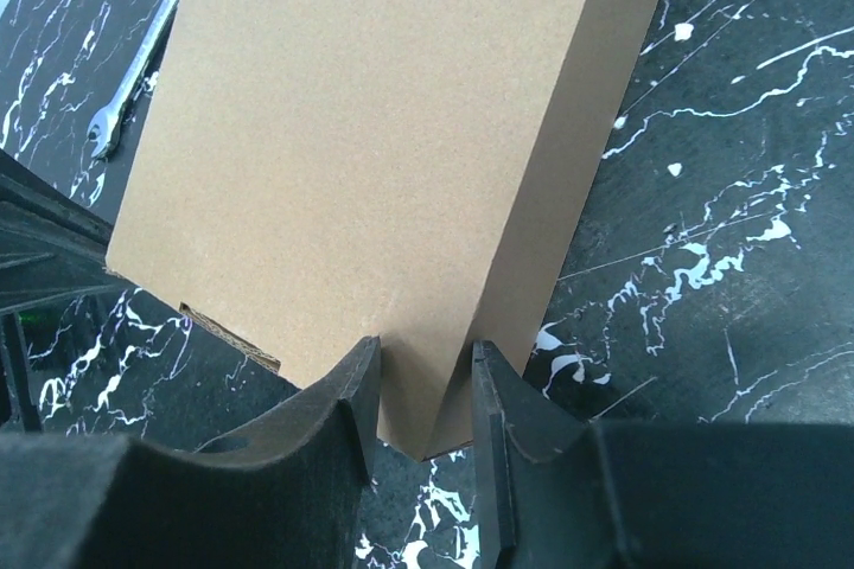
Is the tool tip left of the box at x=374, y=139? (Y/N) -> N.
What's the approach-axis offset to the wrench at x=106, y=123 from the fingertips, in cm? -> 23.9 cm.
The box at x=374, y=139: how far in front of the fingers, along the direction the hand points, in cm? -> 5.6 cm.
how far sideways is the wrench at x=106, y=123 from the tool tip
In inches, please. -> 9.2 in left.
